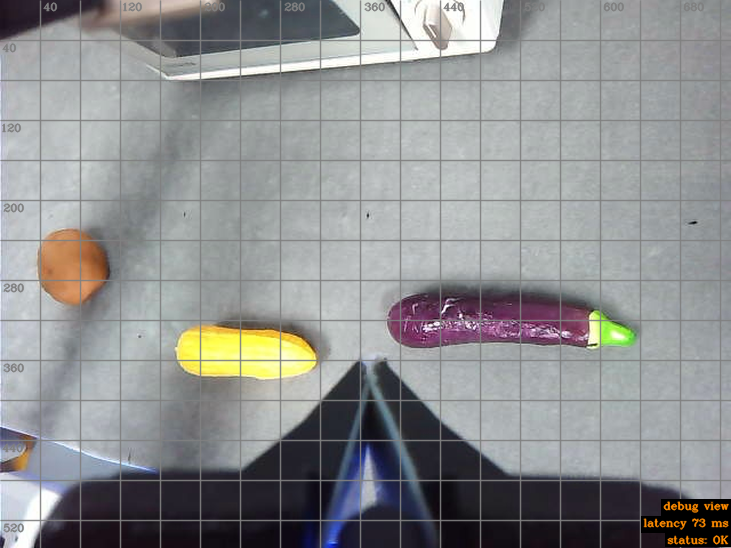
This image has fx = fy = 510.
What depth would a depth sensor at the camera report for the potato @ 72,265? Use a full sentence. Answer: From the lens, the potato @ 72,265 is about 53.1 centimetres away.
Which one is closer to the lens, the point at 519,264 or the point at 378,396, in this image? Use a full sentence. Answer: From the camera's viewpoint, the closer of the point at 519,264 and the point at 378,396 is the point at 378,396.
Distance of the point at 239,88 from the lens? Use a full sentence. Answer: The estimated depth of the point at 239,88 from the camera is 55.6 centimetres.
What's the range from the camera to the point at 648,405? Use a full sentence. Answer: The picture puts the point at 648,405 at a depth of 34.5 centimetres.
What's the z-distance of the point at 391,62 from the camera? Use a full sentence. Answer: The point at 391,62 has a depth from the camera of 48.6 centimetres.
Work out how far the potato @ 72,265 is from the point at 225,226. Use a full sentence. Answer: The Euclidean distance from the potato @ 72,265 to the point at 225,226 measures 16.4 centimetres.
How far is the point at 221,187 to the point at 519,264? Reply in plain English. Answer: Straight-line distance, the point at 221,187 to the point at 519,264: 31.5 centimetres.
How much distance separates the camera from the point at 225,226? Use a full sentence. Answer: Along the camera's viewing axis, the point at 225,226 is 52.2 centimetres out.
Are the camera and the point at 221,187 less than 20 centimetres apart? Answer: No.
